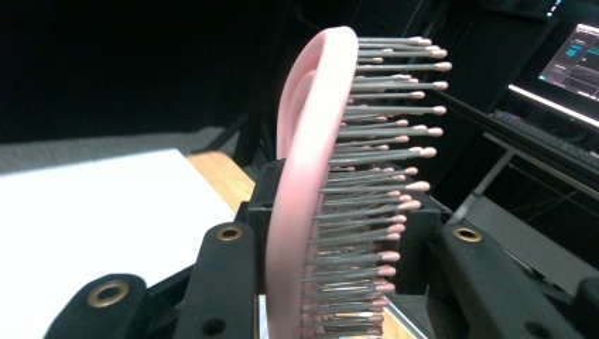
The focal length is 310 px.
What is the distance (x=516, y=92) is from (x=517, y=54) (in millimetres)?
155

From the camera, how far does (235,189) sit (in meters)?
0.514

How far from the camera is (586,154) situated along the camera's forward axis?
43.04 inches

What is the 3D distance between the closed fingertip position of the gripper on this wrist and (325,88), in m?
0.052

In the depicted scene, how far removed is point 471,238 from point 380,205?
22 mm

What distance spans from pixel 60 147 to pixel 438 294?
1.466 metres

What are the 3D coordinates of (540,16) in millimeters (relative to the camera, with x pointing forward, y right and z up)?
(1211, 958, 607)

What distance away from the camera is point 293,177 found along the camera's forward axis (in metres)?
0.063

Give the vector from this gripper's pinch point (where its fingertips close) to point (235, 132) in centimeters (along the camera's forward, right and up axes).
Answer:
(144.4, -33.2, 19.3)

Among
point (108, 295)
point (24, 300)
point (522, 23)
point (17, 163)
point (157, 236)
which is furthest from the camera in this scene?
point (522, 23)

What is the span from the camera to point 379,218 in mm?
78

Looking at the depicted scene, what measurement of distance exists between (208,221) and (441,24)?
5.866 feet

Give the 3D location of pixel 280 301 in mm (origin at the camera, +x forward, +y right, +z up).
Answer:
(67, -4, -29)

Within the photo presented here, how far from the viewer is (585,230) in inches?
50.41

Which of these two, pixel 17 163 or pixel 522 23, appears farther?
pixel 522 23

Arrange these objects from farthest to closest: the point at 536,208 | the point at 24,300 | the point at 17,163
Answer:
the point at 536,208
the point at 17,163
the point at 24,300

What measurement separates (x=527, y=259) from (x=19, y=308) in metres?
1.721

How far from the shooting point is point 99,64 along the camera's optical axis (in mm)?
1069

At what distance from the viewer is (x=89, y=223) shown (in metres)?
0.350

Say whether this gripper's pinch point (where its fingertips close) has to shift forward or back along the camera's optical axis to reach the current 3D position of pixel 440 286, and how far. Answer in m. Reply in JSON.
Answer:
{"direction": "back", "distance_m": 0.038}

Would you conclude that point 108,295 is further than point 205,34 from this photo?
No

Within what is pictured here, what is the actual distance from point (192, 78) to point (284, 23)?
18.21 inches

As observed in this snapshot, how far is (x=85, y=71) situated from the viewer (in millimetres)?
1055

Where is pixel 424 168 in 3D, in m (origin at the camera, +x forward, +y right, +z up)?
(1.658, 0.678, 0.001)

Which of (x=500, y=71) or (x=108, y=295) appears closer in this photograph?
(x=108, y=295)

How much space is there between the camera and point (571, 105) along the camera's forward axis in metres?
1.164

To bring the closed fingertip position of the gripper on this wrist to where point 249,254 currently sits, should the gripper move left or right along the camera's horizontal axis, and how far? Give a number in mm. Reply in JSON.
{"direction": "left", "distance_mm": 19}
